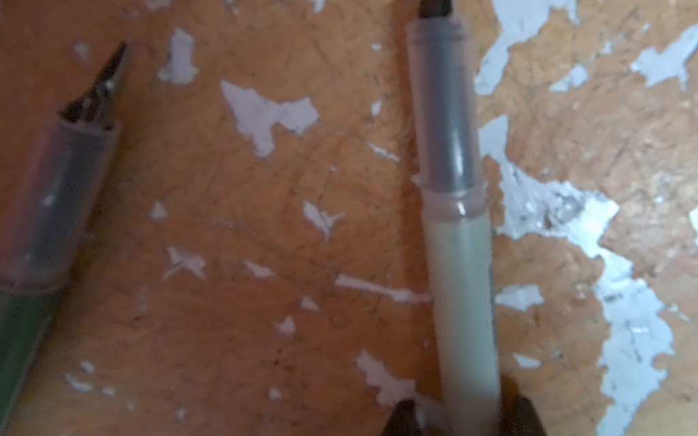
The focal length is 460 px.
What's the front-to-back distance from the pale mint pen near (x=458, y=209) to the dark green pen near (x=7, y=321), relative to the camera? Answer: 2.2 centimetres
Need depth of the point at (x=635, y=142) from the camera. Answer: 7.3 centimetres
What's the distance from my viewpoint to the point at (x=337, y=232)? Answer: 9.0 centimetres
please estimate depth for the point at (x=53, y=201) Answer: 8.9 centimetres
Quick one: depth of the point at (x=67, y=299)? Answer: 10.5 centimetres
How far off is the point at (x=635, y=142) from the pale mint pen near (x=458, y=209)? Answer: 3.5 centimetres
